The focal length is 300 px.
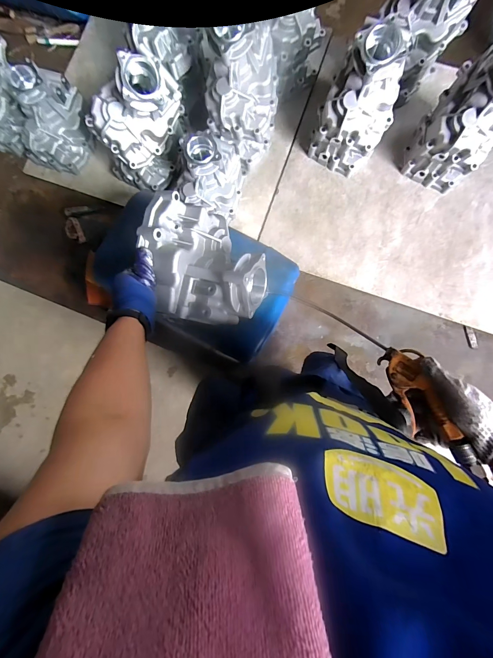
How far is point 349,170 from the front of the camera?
3.035ft

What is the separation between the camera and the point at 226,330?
27.82 inches

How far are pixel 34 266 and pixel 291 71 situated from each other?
3.165ft

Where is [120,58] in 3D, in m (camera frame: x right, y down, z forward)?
(-0.270, -0.581, 0.646)

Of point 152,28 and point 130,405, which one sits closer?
point 130,405

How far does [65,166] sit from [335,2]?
1.50 m

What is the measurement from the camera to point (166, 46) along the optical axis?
0.78 metres

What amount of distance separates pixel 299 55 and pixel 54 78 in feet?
2.23

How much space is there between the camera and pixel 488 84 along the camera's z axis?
64.5cm

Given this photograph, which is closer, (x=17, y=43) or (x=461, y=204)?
(x=461, y=204)

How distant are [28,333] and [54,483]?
150.0cm

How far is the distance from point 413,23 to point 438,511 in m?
1.10

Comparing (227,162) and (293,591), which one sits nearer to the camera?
(293,591)

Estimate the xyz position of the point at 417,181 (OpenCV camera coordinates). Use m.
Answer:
(0.519, -0.447, 0.913)

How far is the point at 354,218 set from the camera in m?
0.92

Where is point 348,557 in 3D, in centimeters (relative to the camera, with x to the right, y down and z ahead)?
(4.4, 9.9, 13.1)

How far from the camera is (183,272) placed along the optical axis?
0.53 meters

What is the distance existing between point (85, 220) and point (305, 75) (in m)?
0.80

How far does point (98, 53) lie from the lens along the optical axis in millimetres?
1014

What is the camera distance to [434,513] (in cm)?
17.8

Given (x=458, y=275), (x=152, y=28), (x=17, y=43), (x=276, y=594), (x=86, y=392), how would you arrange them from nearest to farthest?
(x=276, y=594) → (x=86, y=392) → (x=152, y=28) → (x=458, y=275) → (x=17, y=43)

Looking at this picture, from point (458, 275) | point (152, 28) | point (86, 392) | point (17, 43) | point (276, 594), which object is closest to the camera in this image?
point (276, 594)

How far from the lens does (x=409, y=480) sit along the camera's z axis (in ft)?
0.62
